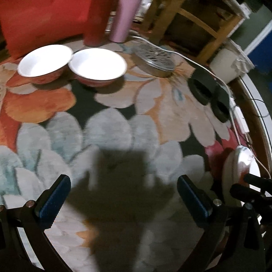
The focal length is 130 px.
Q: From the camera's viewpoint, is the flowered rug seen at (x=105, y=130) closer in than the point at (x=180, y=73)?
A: yes
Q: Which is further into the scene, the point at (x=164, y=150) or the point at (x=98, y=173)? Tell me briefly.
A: My answer is the point at (x=164, y=150).
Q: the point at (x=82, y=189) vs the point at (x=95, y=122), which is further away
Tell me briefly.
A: The point at (x=95, y=122) is further away.
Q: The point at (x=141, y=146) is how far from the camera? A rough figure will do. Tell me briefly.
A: I'd say 23 cm.
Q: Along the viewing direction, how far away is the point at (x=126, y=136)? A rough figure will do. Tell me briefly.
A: 22 cm or so.
